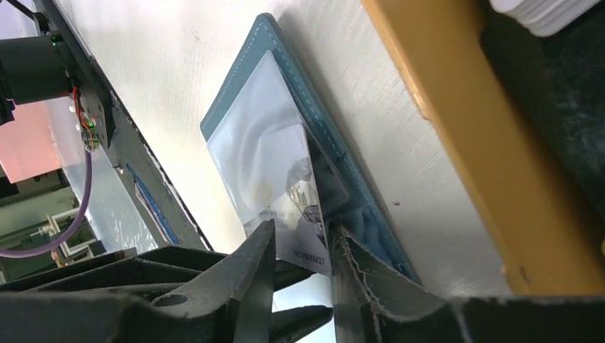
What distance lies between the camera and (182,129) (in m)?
0.249

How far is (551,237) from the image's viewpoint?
59mm

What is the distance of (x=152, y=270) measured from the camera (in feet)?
0.537

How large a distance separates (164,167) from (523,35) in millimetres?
285

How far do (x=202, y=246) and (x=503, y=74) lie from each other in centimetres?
26.6

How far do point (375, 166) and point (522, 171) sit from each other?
6.9 cm

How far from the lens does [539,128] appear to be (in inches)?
2.40

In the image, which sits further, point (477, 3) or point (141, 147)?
point (141, 147)

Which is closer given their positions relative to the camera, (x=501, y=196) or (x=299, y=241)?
(x=501, y=196)

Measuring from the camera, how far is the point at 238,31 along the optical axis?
16.5 cm

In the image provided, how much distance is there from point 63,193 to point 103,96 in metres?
5.725

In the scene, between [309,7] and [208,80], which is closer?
[309,7]

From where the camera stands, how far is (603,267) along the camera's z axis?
0.064 metres

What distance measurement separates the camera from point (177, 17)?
205 mm

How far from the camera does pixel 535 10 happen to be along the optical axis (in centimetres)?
5.5

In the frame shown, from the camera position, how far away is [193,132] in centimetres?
23.7

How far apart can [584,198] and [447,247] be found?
0.171ft

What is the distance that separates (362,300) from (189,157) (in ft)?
0.677

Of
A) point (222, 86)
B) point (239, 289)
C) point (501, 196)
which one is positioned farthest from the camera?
point (222, 86)

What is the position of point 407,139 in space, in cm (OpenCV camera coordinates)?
(3.2, -1.0, 11.5)

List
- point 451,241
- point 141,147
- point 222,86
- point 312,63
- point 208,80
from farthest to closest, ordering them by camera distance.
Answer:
point 141,147
point 208,80
point 222,86
point 312,63
point 451,241

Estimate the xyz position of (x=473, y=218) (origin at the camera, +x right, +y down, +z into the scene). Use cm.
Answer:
(4.8, 1.3, 10.7)

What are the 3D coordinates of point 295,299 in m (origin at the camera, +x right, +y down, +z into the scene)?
(-0.003, 0.066, 0.194)
